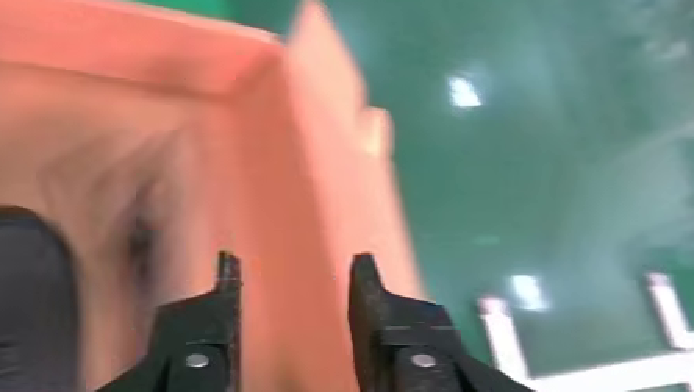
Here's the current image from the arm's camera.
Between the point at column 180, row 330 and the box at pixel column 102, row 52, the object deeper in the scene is the box at pixel column 102, row 52.
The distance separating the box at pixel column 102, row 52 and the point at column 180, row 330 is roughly 22.3 cm.
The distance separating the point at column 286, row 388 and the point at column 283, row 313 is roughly 3.5 cm.
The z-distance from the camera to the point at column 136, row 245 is 29.2 cm.
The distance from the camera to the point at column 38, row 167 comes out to 27.6 cm.
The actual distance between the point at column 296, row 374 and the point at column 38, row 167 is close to 14.7 cm.
